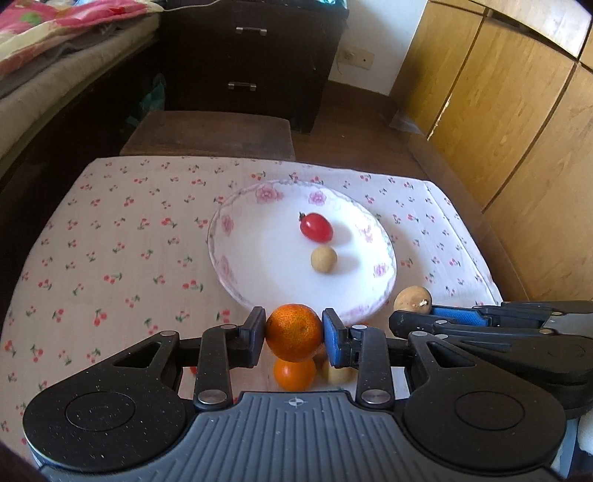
The additional distance from the camera to the spot at (309, 97), beyond the spot at (159, 225), is fifty-seven centimetres.
The camera is separated from the spot at (478, 349) by nine centimetres.
The camera's distance to the spot at (193, 61) comes out to sixty-seven centimetres.
How much farther the spot at (251, 193) is than the spot at (421, 432) from the camera: twenty-five centimetres.
The distance between the lens and the spot at (330, 216) is thirty-two centimetres.
The distance of the spot at (251, 193) from the spot at (193, 61) is about seventy centimetres.
A string stretched from the spot at (159, 225) to the spot at (309, 97) would measure seventy-eight centimetres.
